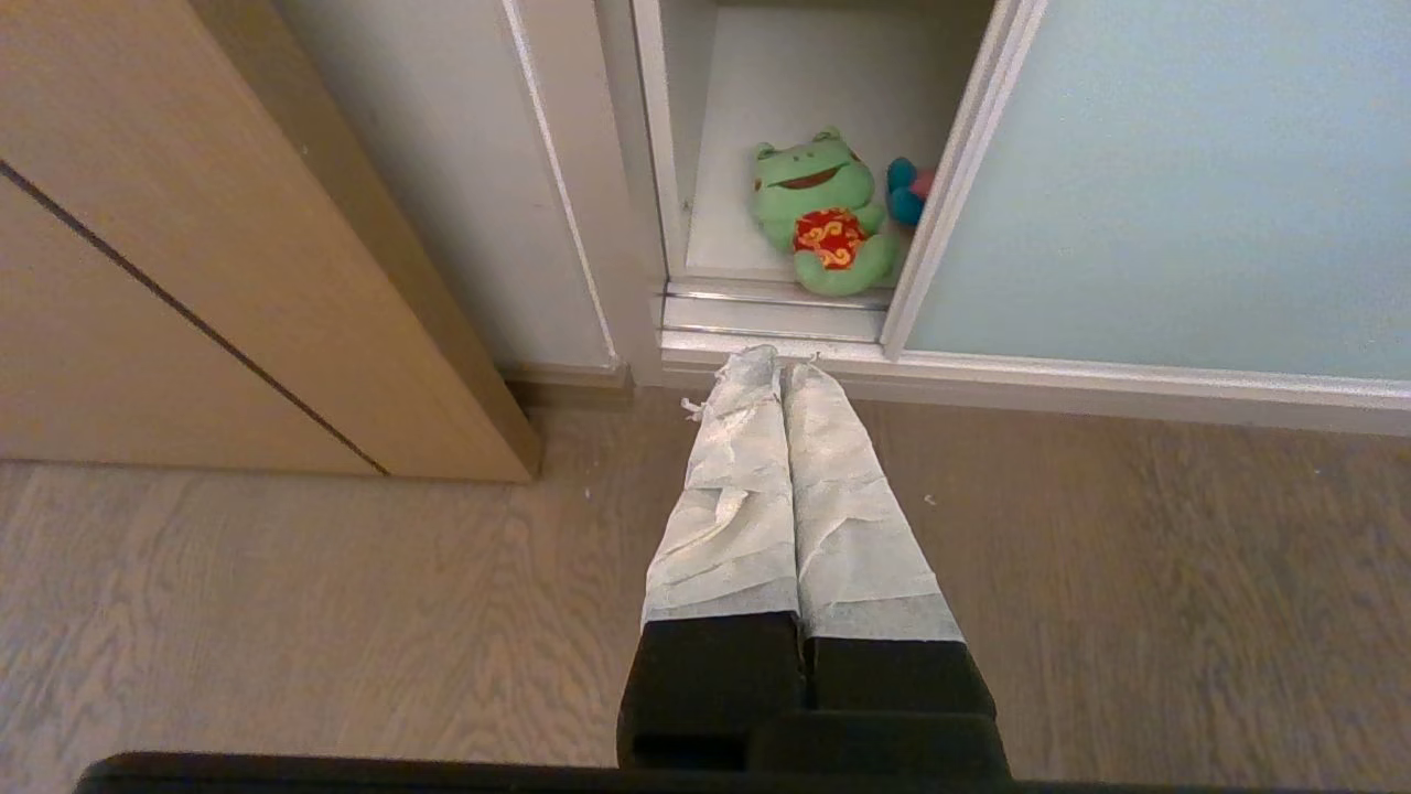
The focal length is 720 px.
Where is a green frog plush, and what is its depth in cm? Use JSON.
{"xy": [820, 218], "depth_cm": 71.8}
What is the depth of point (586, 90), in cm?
42.7
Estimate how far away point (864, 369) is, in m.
0.754
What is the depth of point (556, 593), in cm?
71.5
